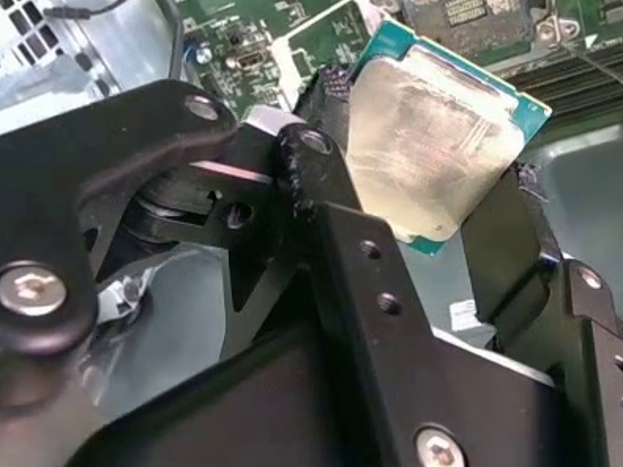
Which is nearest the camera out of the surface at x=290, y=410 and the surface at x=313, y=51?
The surface at x=290, y=410
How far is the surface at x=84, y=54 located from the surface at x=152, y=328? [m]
0.155 meters
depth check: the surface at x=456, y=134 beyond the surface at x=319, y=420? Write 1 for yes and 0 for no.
1
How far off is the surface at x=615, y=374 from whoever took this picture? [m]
0.088 meters
